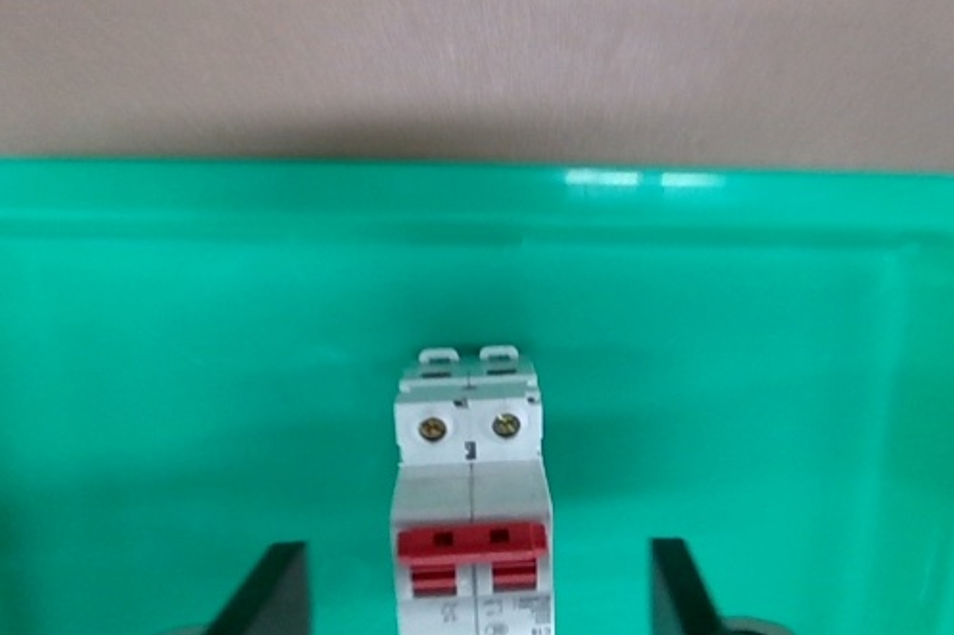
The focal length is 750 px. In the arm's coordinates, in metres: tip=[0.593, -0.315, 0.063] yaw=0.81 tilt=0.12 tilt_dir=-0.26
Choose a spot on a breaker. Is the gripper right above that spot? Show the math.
Breaker: at (471, 540)
Going straight down, the gripper lands at: (477, 566)
Error right in the image: about -0.001 m
Error up in the image: about 0.007 m
Image right, in the arm's axes = (cos(yaw), sin(yaw)) = (cos(0.81), sin(0.81)) = (0.689, 0.724)
Image up, in the arm's axes = (-sin(yaw), cos(yaw)) = (-0.724, 0.689)
Move = error right * image right + error up * image up = -0.001 * (0.689, 0.724) + 0.007 * (-0.724, 0.689) = (-0.006, 0.004) m
Goal = tip + move = (0.593, -0.315) + (-0.006, 0.004) = (0.587, -0.311) m
Length of the move = sqrt((-0.006)^2 + 0.004^2) = 0.007 m
Lined up (within 0.02 m)? 0.007 < 0.02, so yes
